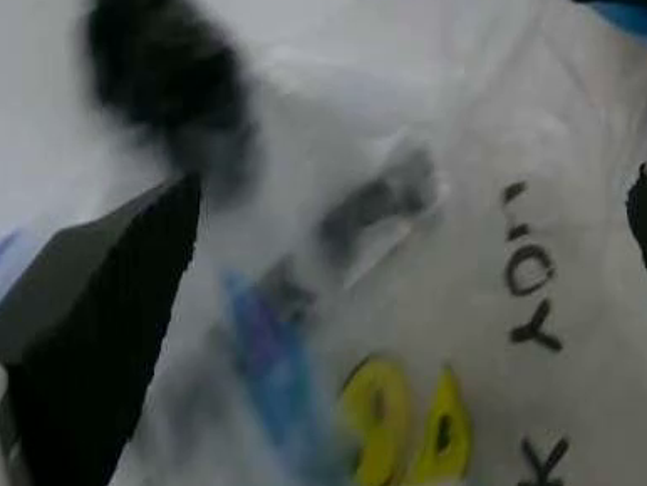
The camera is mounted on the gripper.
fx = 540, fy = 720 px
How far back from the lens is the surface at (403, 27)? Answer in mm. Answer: 426 millimeters
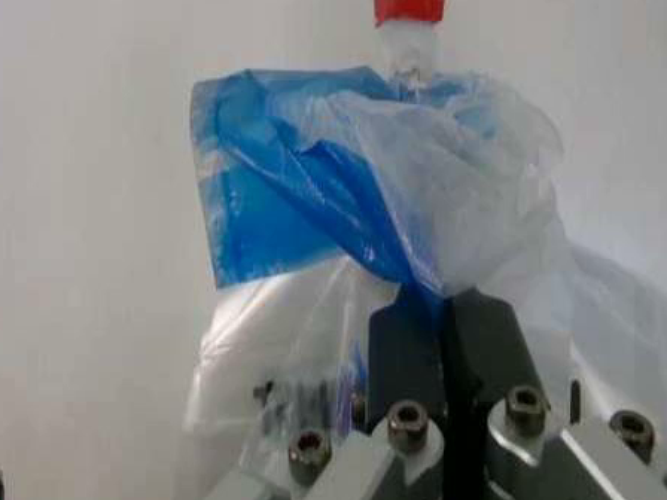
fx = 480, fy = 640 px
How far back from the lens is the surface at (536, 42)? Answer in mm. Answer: 326 millimeters
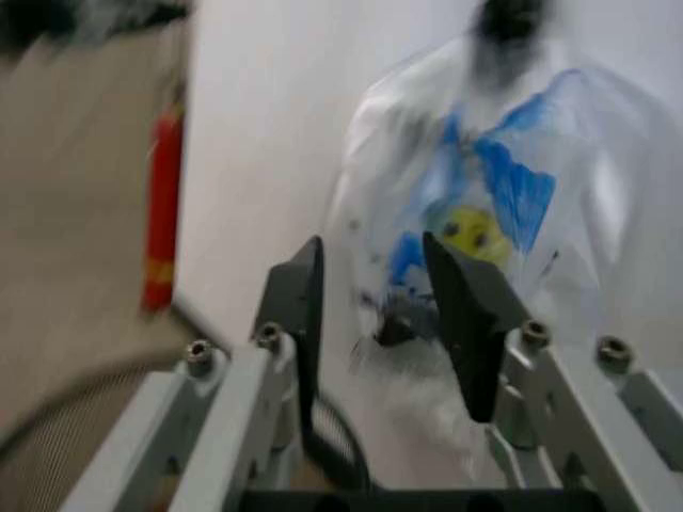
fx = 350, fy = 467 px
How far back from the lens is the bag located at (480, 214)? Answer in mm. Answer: 406 millimeters
